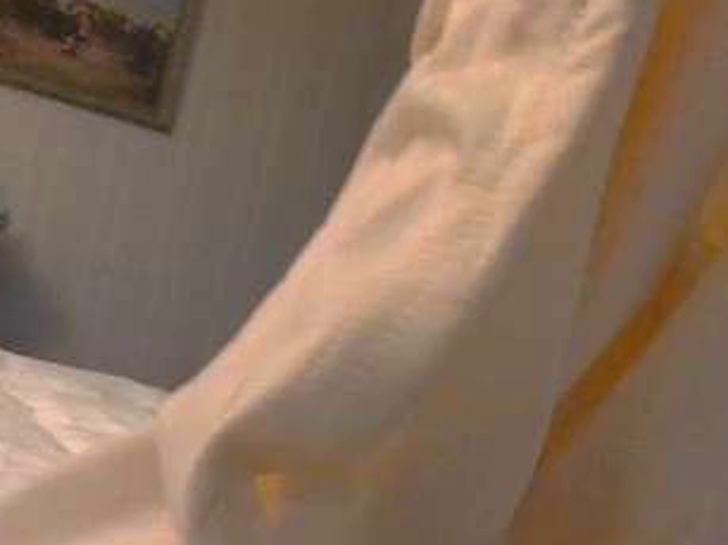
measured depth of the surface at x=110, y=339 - 358 centimeters
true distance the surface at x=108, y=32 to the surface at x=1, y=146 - 58 centimeters
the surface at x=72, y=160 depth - 350 centimeters
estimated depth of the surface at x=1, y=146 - 338 centimeters
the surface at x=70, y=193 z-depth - 349 centimeters
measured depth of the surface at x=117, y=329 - 359 centimeters
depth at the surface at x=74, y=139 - 350 centimeters
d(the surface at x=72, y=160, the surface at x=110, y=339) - 68 centimeters
